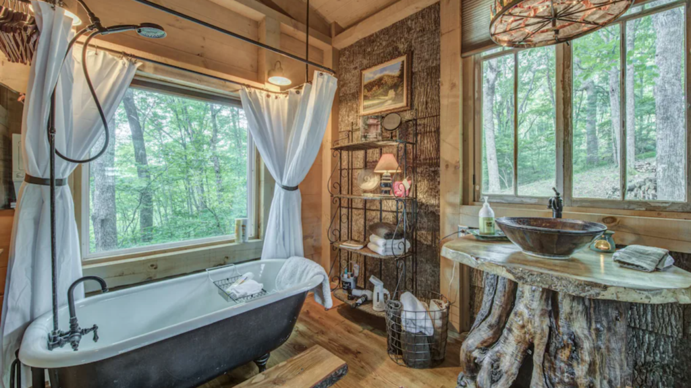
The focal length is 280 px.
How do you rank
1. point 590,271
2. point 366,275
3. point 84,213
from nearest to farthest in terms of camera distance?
1. point 590,271
2. point 84,213
3. point 366,275

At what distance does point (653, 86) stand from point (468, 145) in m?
0.95

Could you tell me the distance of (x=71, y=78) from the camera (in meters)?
1.46

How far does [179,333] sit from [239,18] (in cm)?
245

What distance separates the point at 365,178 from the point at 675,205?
6.03 feet

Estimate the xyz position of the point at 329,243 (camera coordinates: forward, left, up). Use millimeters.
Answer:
(2957, 166, -518)

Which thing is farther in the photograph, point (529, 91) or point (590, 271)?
point (529, 91)

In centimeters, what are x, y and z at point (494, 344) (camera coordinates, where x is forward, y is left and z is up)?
(141, -74, -75)

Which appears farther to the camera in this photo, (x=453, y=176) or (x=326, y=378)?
(x=453, y=176)

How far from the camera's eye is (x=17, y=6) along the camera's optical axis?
1.47 metres

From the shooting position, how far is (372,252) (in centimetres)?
225

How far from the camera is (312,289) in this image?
1.92 meters

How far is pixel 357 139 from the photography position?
9.05 ft

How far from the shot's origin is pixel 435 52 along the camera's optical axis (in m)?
2.21

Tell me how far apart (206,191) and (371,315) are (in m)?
1.75

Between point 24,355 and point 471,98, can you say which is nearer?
point 24,355

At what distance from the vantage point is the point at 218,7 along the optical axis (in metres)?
2.32

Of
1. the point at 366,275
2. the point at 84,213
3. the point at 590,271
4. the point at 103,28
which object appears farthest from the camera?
the point at 366,275

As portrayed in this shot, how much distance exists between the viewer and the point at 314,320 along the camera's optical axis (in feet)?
7.59

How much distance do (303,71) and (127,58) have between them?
1.53 metres

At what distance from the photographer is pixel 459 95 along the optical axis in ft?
6.71

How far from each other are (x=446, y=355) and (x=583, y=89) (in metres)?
1.86

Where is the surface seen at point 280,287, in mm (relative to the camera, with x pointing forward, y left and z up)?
(2166, 498, -715)
